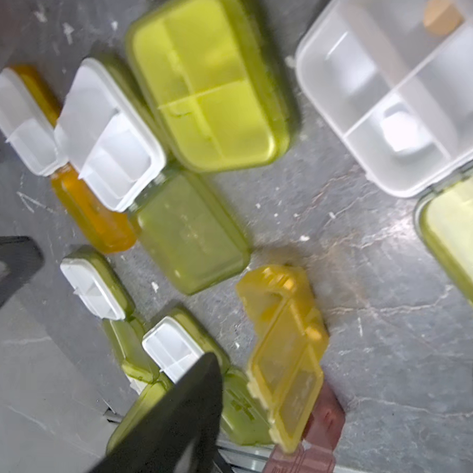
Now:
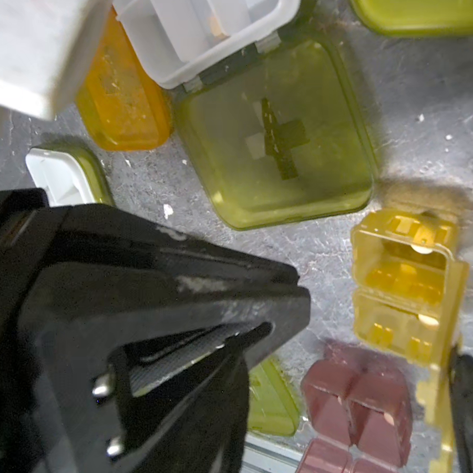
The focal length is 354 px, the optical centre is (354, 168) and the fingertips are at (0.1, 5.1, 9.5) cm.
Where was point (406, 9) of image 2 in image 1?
[210, 158]
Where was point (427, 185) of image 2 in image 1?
[279, 245]
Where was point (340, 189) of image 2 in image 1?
[237, 256]
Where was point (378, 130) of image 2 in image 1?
[240, 216]
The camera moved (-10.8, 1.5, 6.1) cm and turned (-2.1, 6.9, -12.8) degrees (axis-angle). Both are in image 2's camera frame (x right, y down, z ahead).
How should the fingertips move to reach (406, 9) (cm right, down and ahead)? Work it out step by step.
Same point in image 1: (210, 158)
Lens distortion: small
Corrected for the turn = (210, 158) rotated by (2.1, -6.9, 12.8) degrees = (165, 106)
Shift in x = 165 - 406 = -241 px
Pixels from centre = 165 - 354 = -189 px
Depth = (focal length · move right - pixels from centre · move ahead) / shift = (354 · (-10.8) - (-189) · 6.1) / (-241) = (-3823.2 - (-1152.9)) / (-241) = -2670.3 / (-241) = 11.1 cm
Right of the camera ≈ 1.6 cm
Down from the camera ≈ -4.7 cm
From the fingertips = (right, down, depth) - fingertips = (1.6, -4.7, 11.1) - (0.1, 5.1, 9.5) = (1.5, -9.8, 1.6) cm
Between the fingers? no
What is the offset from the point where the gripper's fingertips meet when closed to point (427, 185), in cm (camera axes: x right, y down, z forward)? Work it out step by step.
Same point in image 1: (279, 245)
Lens distortion: small
Corrected for the turn = (279, 245) rotated by (2.1, -6.9, 12.8) degrees = (220, 210)
Shift in x = 220 - 427 = -207 px
Pixels from centre = 220 - 354 = -134 px
Depth = (focal length · move right - pixels from centre · move ahead) / shift = (354 · (-10.8) - (-134) · 6.1) / (-207) = (-3823.2 - (-817.4)) / (-207) = -3005.8 / (-207) = 14.5 cm
Right of the camera = (x - centre x) · depth / focal length = (427 - 354) · 14.5 / 354 = 3.0 cm
Down from the camera = (y - centre y) · depth / focal length = (185 - 168) · 14.5 / 354 = 0.7 cm
From the fingertips = (right, down, depth) - fingertips = (3.0, 0.7, 14.5) - (0.1, 5.1, 9.5) = (2.9, -4.4, 5.0) cm
Between the fingers? no
